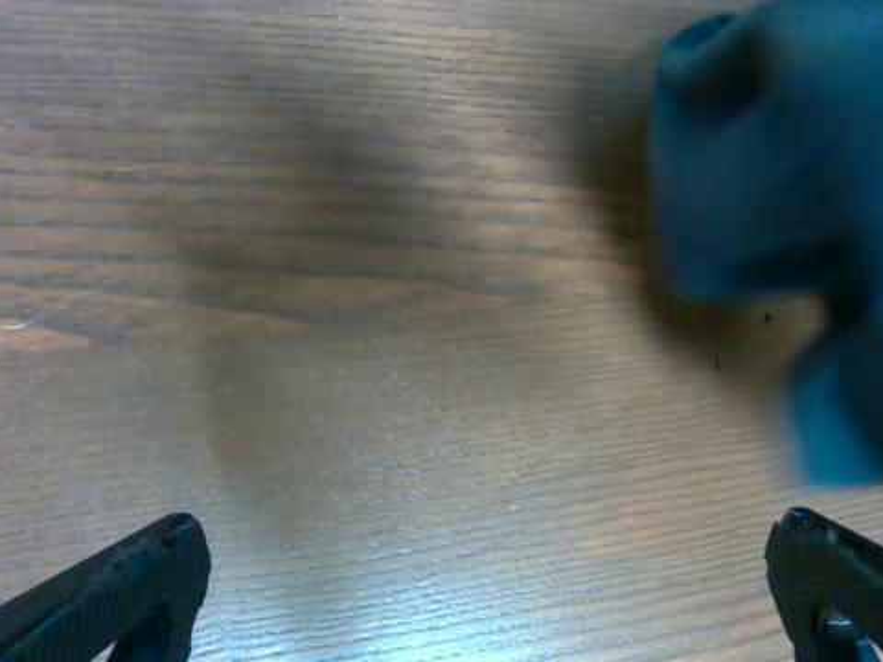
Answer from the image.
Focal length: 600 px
The fingertips would come level with the blue cloth @ [863, 129] after a forward move of 112mm.
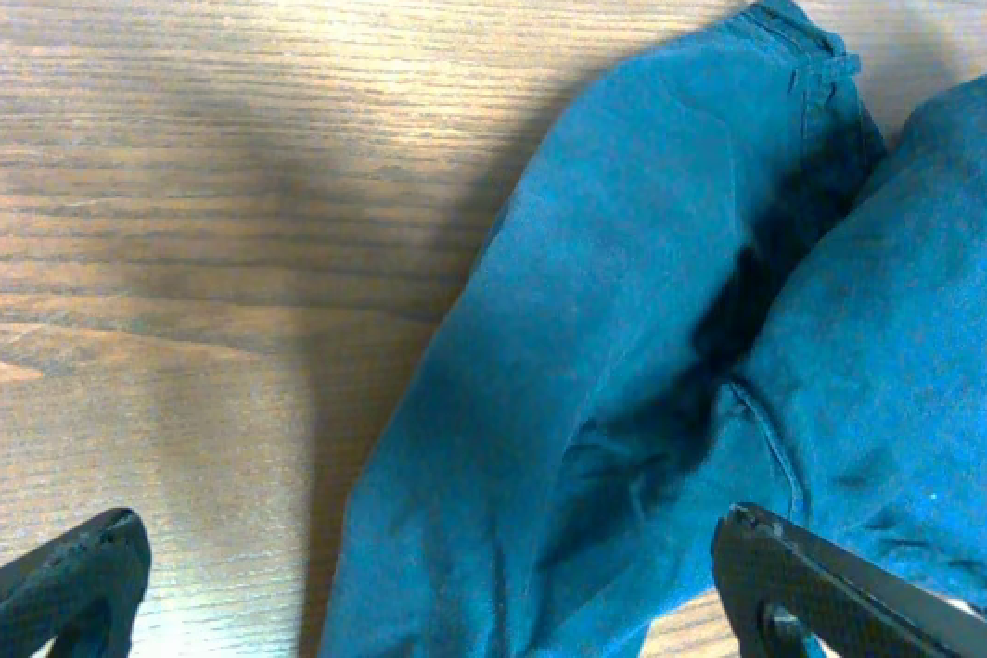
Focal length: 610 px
The fingertips would come level with the garment @ [574, 536] after a forward move of 51mm.
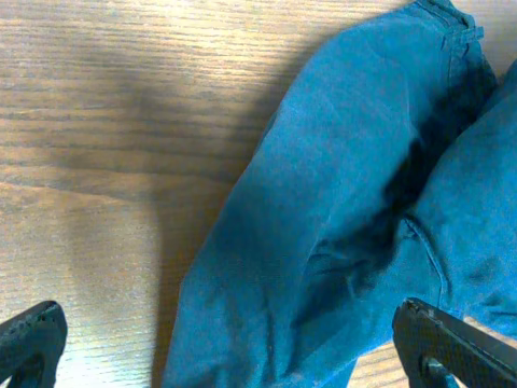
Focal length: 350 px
The fingertips would come level with the blue cloth @ [399, 201] after a forward move of 152mm.
